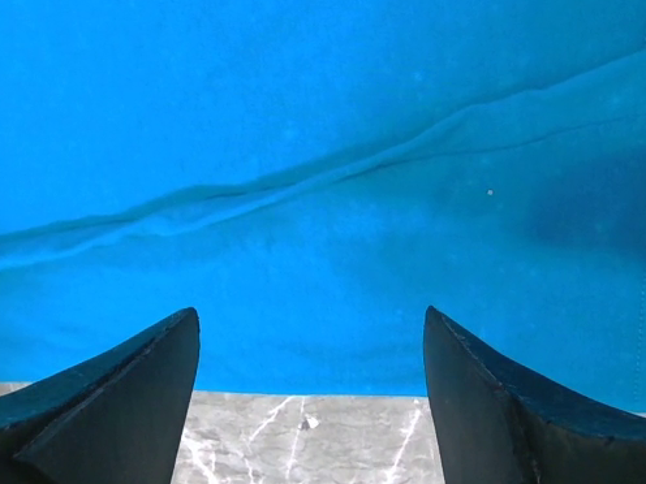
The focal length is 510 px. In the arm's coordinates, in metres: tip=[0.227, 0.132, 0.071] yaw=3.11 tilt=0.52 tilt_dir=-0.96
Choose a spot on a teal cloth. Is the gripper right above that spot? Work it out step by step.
Teal cloth: pixel (309, 147)
Spot straight below the gripper: (366, 240)
Error right in the picture ~ -0.022 m
Error up in the picture ~ 0.034 m
Picture right, in the arm's axes = (cos(yaw), sin(yaw)) = (cos(3.11), sin(3.11)) = (-1.000, 0.032)
Picture up, in the arm's axes = (-sin(yaw), cos(yaw)) = (-0.032, -1.000)
Move = error right * picture right + error up * picture up = -0.022 * (-1.000, 0.032) + 0.034 * (-0.032, -1.000) = (0.021, -0.035) m
Target = tip + move = (0.227, 0.132) + (0.021, -0.035) = (0.248, 0.097) m
Distance to move = sqrt(0.021**2 + (-0.035)**2) = 0.041 m
Lined up (within 0.02 m)? 0.041 >= 0.02, so no
